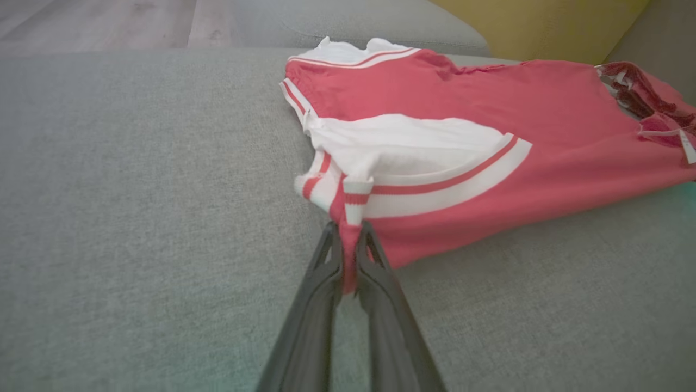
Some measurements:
Question: Is the spot at pixel (188, 178) nearer to the camera than the spot at pixel (281, 289), or the other way round?
Answer: The spot at pixel (281, 289).

Question: Is the spot at pixel (408, 195) nearer to the camera than the spot at pixel (480, 29), or the other way round?
Answer: The spot at pixel (408, 195).

Question: Is the spot at pixel (112, 59) nearer to the camera than the spot at pixel (517, 44), or the other way round?
Answer: The spot at pixel (112, 59).

Question: Compute the depth of the spot at pixel (621, 131) in camera coordinates. (in cm)
Answer: Maybe 25.8 cm.

Question: distance from the spot at pixel (408, 195) to the spot at pixel (517, 44) in cm?
Answer: Around 78.5 cm.

